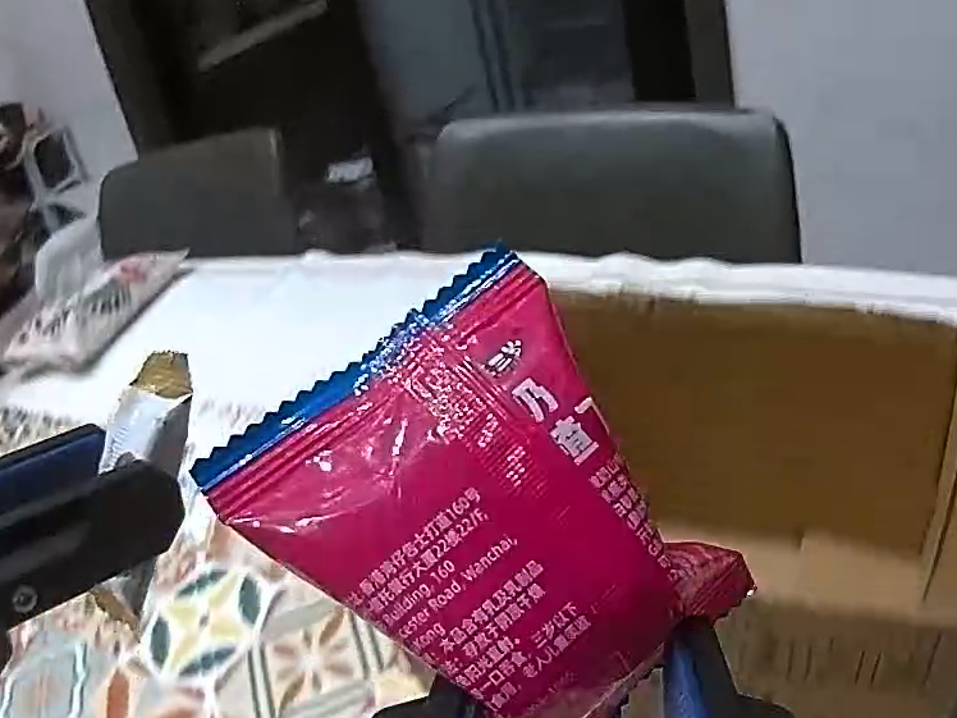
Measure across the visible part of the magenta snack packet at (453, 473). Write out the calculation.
Physical span ~ 5.7 cm
Opposite edges: (349, 367), (647, 670)
Span in pixels = sqrt((647 - 349)**2 + (670 - 367)**2) = 425 px
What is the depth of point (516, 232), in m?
0.75
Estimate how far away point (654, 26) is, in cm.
132.1
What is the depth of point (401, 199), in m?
1.83
